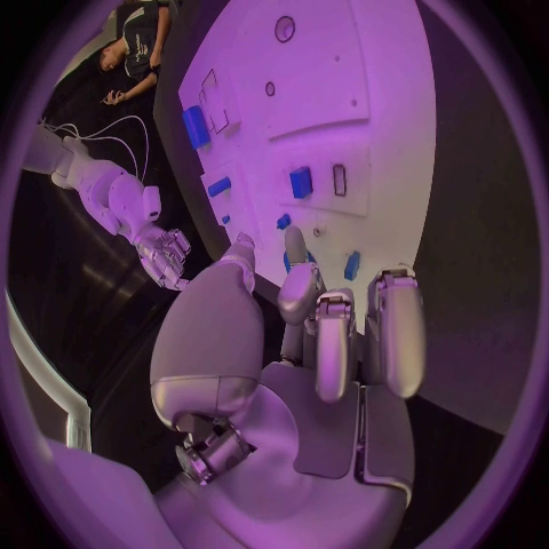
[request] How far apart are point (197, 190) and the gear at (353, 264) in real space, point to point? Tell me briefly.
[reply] The distance is about 17.1 inches.
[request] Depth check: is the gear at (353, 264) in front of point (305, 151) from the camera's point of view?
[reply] No
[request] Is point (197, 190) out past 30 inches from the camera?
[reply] No
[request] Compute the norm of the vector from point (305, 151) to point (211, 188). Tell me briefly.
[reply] 6.1 inches or so.
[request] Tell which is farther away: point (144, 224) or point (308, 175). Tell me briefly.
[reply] Point (144, 224), it's more distant.
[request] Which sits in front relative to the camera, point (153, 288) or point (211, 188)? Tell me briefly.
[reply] Point (211, 188), I think.
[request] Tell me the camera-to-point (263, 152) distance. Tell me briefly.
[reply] 6.7 inches.
